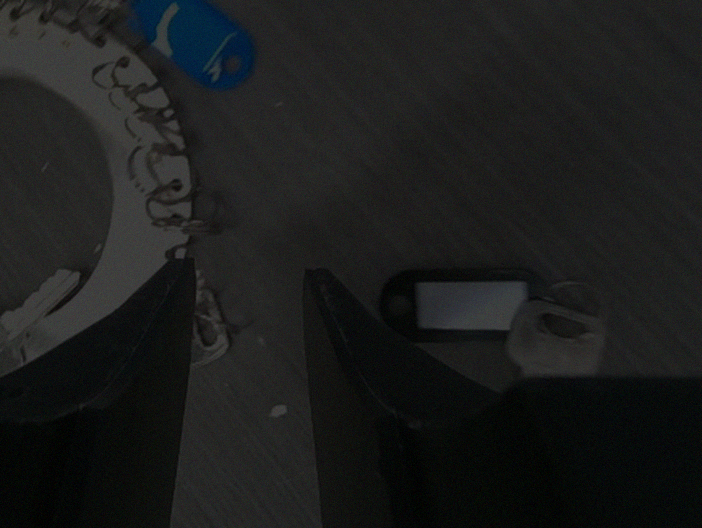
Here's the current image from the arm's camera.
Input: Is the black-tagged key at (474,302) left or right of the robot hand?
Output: Right
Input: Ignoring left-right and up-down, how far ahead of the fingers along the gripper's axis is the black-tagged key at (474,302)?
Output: Approx. 1.3 cm
